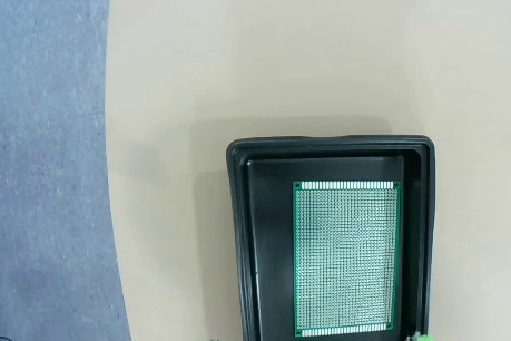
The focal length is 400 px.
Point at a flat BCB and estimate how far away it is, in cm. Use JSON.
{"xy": [347, 257], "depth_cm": 29.7}
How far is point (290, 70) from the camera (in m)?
0.266
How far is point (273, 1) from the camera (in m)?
0.254
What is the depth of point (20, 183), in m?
1.014
